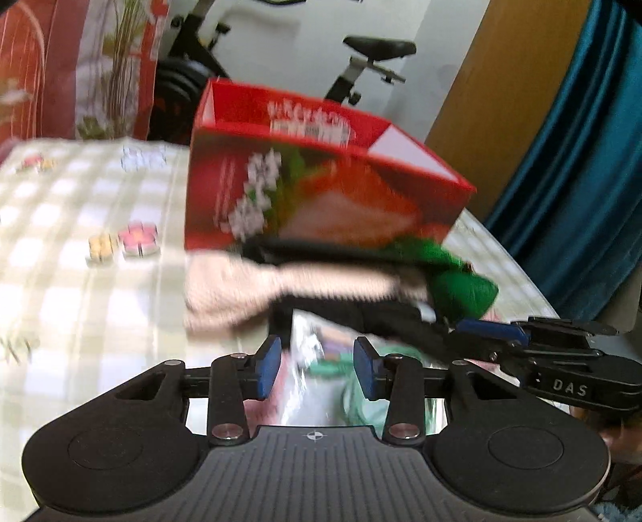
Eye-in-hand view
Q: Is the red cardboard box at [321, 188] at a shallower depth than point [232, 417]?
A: No.
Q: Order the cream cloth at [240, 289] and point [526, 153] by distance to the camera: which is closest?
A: cream cloth at [240, 289]
